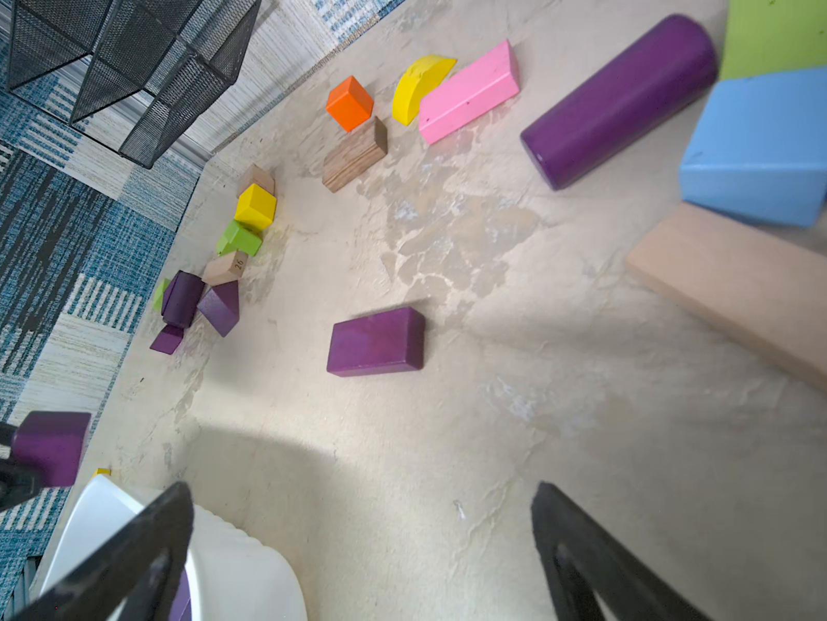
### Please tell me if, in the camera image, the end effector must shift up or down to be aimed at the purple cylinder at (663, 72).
Direction: up.

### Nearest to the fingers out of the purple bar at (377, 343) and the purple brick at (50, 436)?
Looks like the purple bar.

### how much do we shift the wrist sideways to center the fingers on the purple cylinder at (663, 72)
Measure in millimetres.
Should be 108 millimetres right.

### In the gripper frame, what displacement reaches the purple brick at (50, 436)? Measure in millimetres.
You'd move 170 millimetres left, 54 millimetres down and 75 millimetres forward.

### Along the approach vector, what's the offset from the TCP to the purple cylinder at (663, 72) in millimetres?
87 millimetres in the pointing direction.

